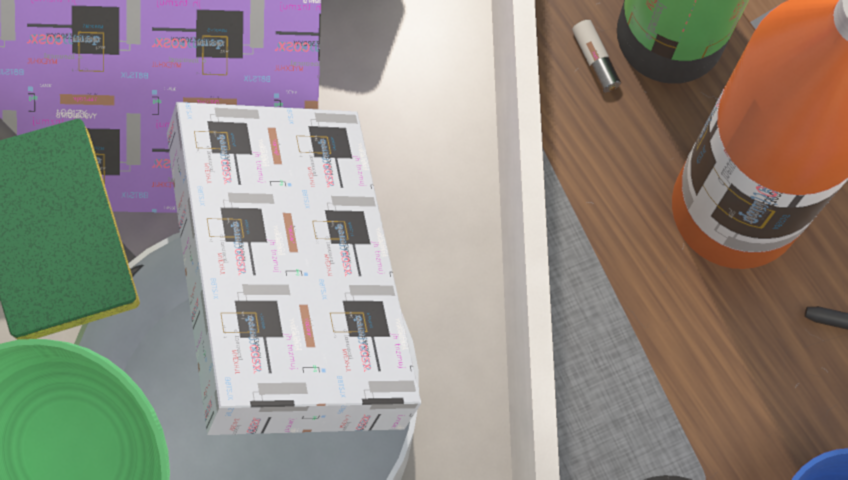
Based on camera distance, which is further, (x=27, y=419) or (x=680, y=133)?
(x=680, y=133)

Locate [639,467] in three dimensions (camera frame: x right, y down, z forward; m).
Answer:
(0.137, 0.145, 0.978)

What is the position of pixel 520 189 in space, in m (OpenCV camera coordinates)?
(0.054, -0.028, 0.862)

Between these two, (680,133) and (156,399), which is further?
(680,133)

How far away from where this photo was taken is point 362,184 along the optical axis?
88.5 cm

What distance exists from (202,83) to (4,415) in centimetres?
23.5

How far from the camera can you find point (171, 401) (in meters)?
0.979

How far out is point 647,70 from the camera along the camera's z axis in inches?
41.17

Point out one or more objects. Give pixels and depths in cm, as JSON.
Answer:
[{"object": "box", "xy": [288, 272], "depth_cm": 83.3}, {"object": "battery", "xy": [596, 56], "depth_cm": 104.4}]

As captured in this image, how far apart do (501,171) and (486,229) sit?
0.041m

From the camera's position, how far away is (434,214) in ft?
3.352

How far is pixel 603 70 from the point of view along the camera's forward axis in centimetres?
104.1

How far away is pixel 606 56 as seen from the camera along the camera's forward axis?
3.430ft

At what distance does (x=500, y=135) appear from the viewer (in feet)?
3.305

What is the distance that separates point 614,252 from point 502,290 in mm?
80

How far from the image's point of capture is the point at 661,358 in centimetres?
99.9

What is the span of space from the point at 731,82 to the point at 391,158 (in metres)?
0.268

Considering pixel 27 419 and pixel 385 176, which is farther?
pixel 385 176
